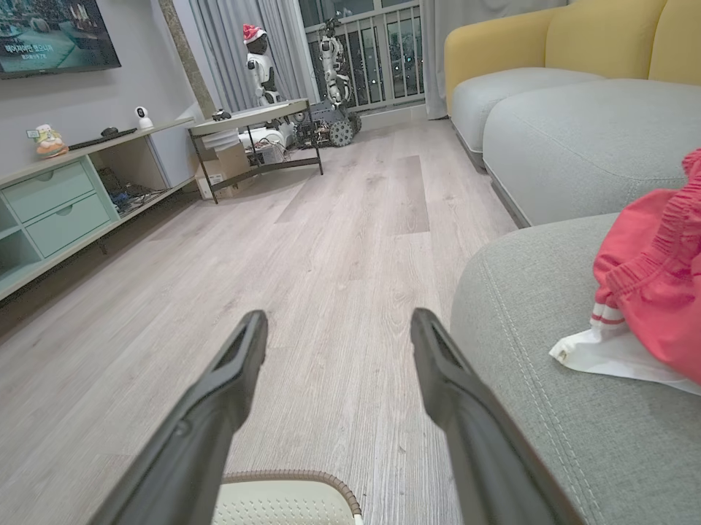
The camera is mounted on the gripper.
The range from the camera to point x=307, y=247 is 1.43 m.
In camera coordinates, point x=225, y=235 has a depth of 1.74 m.
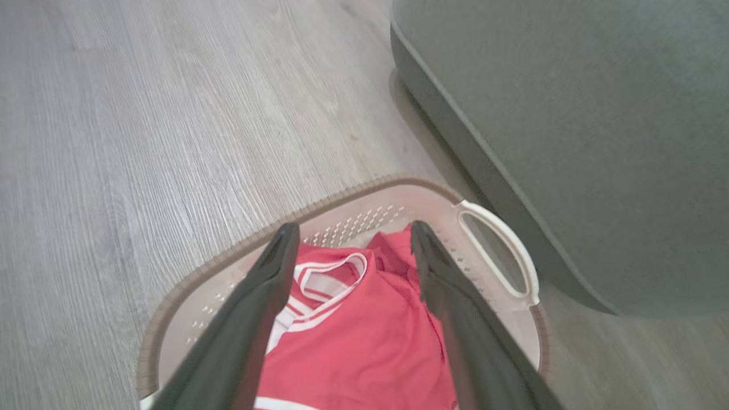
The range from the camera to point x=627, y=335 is 0.46 m.
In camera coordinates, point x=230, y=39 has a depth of 0.49 m.
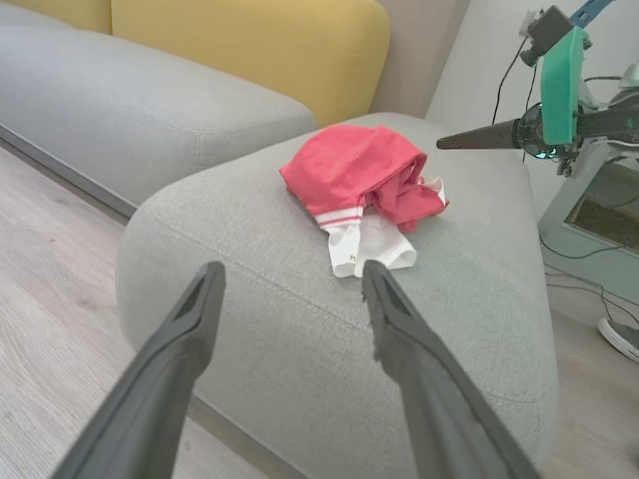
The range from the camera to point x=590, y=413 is 0.77 m.
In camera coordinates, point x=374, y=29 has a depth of 1.08 m.
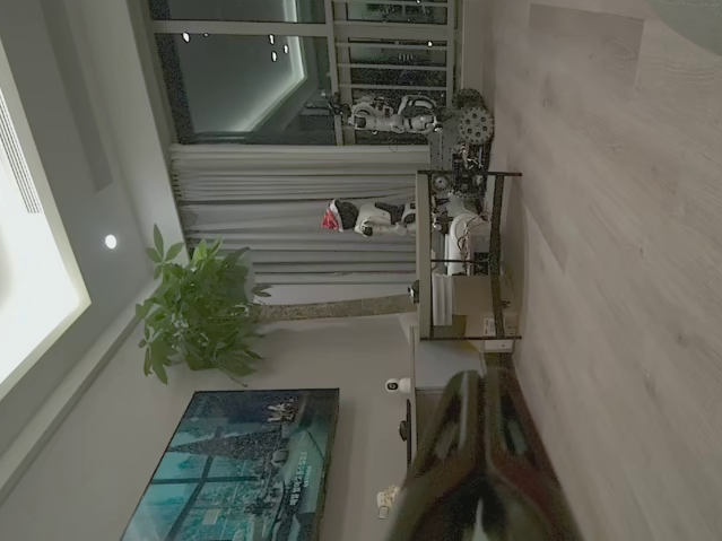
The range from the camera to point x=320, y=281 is 3.94 m.
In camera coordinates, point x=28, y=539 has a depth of 2.48 m.
